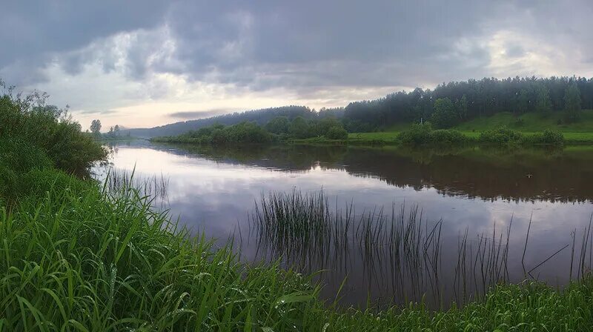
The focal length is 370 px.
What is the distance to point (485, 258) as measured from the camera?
30.7 ft

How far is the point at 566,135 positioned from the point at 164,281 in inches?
3392

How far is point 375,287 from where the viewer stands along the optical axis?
7848 mm

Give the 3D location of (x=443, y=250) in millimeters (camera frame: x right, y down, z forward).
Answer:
(3991, 2282, 10055)

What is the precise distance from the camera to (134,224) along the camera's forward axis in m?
3.43

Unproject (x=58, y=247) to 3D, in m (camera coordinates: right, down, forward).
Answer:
(-2.19, 0.75, 3.40)

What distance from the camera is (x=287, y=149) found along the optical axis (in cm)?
6612

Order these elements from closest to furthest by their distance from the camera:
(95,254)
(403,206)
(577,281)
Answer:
(95,254) → (577,281) → (403,206)

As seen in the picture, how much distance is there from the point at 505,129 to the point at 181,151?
6066 cm

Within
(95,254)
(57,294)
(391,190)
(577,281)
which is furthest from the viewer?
(391,190)

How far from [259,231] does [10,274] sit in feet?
29.4

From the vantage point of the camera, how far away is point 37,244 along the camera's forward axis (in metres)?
3.37

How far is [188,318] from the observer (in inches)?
114

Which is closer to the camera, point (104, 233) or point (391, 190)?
point (104, 233)

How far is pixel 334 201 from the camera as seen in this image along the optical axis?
55.1 ft

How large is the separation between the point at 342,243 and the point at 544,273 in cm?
476

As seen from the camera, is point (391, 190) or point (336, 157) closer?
point (391, 190)

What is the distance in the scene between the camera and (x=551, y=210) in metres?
15.0

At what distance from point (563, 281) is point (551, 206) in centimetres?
926

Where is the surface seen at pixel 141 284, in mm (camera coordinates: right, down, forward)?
(-1366, 1047, 3262)

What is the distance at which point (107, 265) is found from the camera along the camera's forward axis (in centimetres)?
335

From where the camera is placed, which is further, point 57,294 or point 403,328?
point 403,328

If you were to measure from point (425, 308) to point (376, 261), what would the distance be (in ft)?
7.46
